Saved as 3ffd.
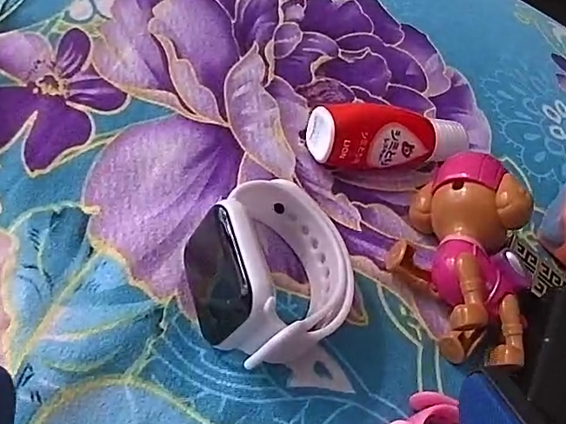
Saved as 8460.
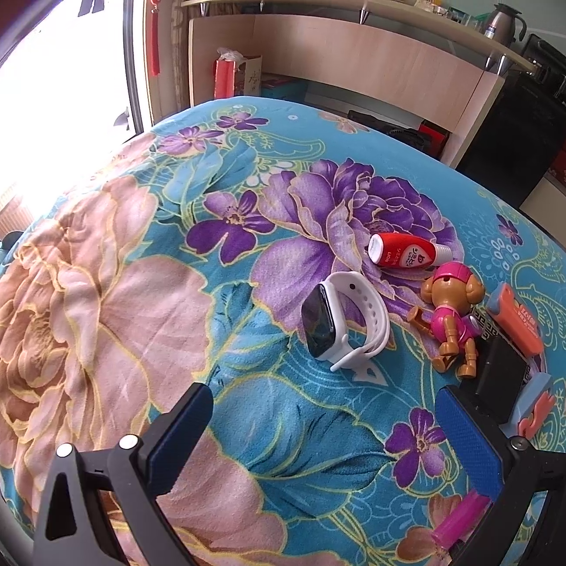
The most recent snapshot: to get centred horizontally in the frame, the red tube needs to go left.
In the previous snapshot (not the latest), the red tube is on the right.
